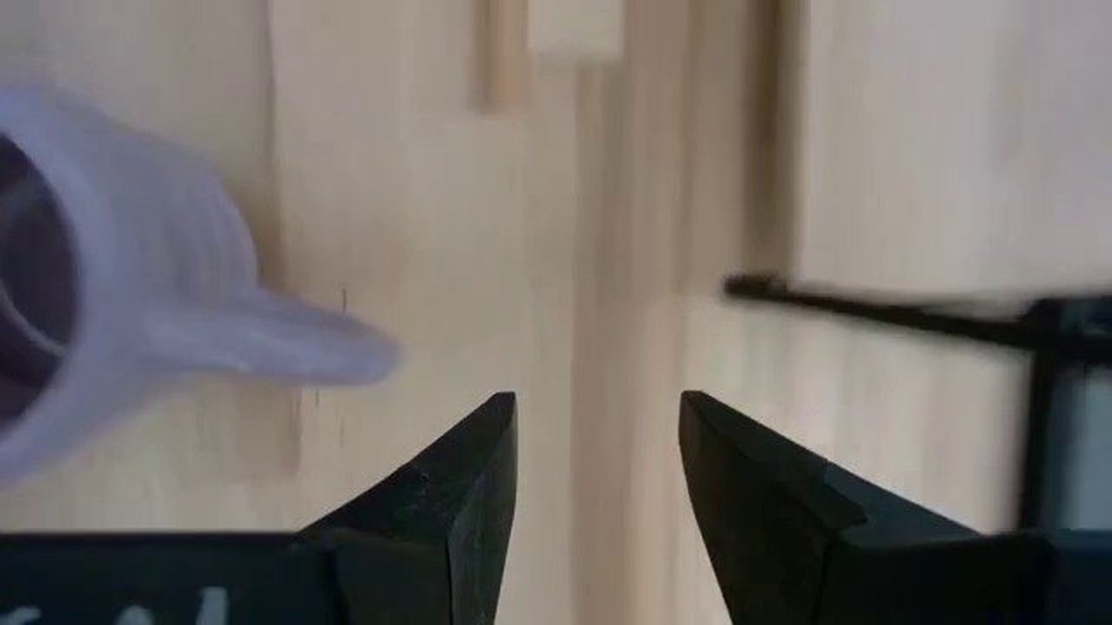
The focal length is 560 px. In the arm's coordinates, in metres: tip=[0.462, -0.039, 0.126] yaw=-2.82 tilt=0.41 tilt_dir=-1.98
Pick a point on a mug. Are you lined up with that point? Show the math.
Mug: pixel (113, 327)
Where the gripper would land: (492, 341)
Error right in the picture: about -0.093 m
Error up in the picture: about 0.016 m
Picture right, in the arm's axes = (cos(yaw), sin(yaw)) = (cos(-2.82), sin(-2.82)) = (-0.949, -0.316)
Picture up, in the arm's axes = (-sin(yaw), cos(yaw)) = (0.316, -0.949)
Move = error right * picture right + error up * picture up = -0.093 * (-0.949, -0.316) + 0.016 * (0.316, -0.949) = (0.093, 0.014) m
New position = tip + move = (0.462, -0.039) + (0.093, 0.014) = (0.555, -0.025) m
Length of the move = sqrt(0.093^2 + 0.014^2) = 0.094 m
Lined up (within 0.02 m)? 0.094 >= 0.02, so no
